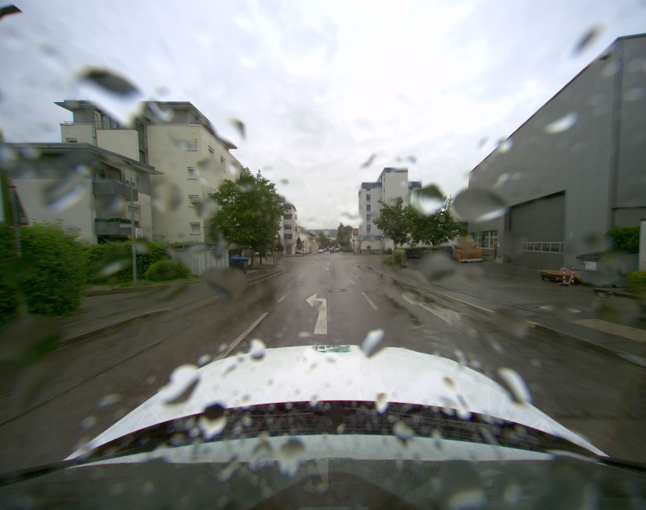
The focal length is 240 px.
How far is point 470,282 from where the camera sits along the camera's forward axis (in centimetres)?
1155

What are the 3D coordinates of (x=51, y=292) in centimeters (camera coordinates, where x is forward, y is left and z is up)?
(543, 621, -86)

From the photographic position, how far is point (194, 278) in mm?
14505

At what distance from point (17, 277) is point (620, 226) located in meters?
20.0

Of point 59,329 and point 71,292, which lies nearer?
point 59,329

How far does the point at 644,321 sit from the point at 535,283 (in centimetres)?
688

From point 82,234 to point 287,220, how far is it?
2387 inches

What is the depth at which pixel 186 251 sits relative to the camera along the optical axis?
16.1 metres

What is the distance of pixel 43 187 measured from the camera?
16.4 metres

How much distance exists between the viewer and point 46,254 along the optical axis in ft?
17.6

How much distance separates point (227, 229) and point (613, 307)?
2410 cm

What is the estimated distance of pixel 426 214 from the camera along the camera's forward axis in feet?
138

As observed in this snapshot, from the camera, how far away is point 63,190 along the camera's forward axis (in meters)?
16.4

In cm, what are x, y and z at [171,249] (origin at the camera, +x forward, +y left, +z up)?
(1608, 1037, 27)

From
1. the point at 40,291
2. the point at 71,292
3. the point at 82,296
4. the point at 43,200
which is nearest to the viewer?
the point at 40,291

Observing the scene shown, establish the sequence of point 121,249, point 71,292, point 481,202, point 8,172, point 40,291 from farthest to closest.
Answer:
point 481,202 → point 121,249 → point 71,292 → point 40,291 → point 8,172

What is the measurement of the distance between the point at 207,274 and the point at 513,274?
20.2 meters

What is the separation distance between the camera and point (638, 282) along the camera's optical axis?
523 centimetres

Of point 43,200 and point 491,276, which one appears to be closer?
point 491,276

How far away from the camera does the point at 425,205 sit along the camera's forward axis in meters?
36.7

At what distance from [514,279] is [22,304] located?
1771 cm

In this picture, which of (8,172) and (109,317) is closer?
(8,172)

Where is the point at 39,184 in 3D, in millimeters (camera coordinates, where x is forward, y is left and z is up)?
(16379, 19501, 4595)
